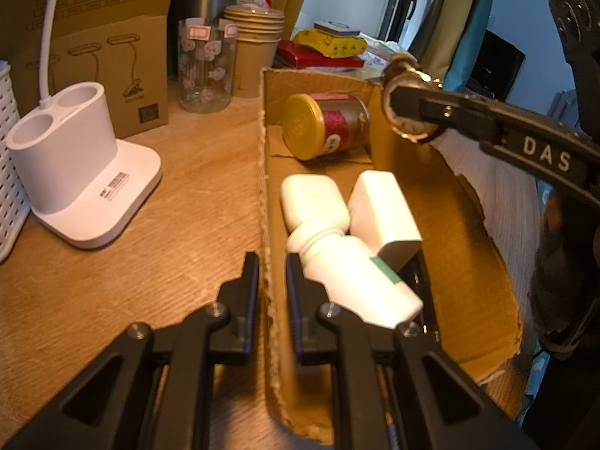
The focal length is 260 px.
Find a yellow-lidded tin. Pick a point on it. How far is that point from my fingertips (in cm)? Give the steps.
Where the fingertips would meet: at (268, 264), depth ≈ 13.1 cm
Yellow-lidded tin: at (324, 124), depth ≈ 18.7 cm
Forward = object depth - fingertip depth = 18.7 - 13.1 = 5.6 cm
Right of the fingertips ≈ 4.3 cm
Down from the fingertips ≈ -9.1 cm
Total distance = √(forward² + right² + down²) = √(5.6² + 4.3² + (-9.1)²) = 11.5 cm
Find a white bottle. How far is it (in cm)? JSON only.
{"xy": [354, 274], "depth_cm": 10.7}
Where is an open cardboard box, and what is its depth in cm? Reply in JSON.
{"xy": [457, 228], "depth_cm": 12.6}
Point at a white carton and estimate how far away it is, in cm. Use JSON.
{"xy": [383, 212], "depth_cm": 13.2}
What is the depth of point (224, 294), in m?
0.090
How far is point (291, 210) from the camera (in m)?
0.162
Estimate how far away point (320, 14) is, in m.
2.017
